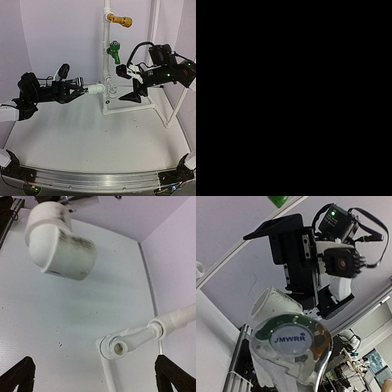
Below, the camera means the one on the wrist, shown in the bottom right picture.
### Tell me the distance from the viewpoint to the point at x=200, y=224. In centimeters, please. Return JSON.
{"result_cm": 60.6}

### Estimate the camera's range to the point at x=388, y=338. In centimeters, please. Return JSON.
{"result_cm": 486.9}

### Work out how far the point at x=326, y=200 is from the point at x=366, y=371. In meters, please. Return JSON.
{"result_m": 2.724}

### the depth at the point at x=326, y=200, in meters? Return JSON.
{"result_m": 0.623}

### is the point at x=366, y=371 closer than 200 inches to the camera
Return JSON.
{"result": true}

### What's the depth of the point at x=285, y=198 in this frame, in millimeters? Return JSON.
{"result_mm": 162}

